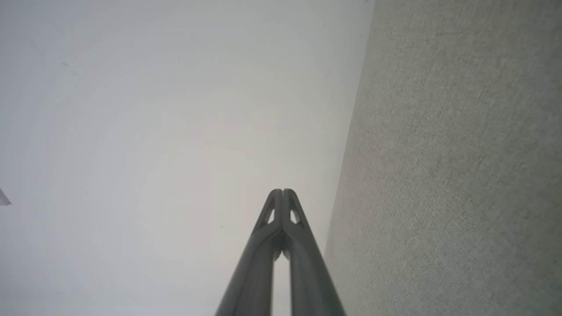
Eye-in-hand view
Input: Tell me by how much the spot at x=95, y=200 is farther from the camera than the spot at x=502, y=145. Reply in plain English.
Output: Something like 464 mm.
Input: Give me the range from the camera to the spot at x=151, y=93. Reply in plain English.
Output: Approximately 483 mm.
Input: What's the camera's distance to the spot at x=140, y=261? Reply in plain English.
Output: Somewhere near 703 mm.
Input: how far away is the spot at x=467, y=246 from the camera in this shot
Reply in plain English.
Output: Approximately 143 mm.
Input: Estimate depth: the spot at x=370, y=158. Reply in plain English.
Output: Roughly 294 mm from the viewpoint.
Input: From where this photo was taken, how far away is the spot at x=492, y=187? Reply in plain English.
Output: It's about 125 mm away.
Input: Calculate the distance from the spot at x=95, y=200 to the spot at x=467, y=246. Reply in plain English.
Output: Straight line: 775 mm.
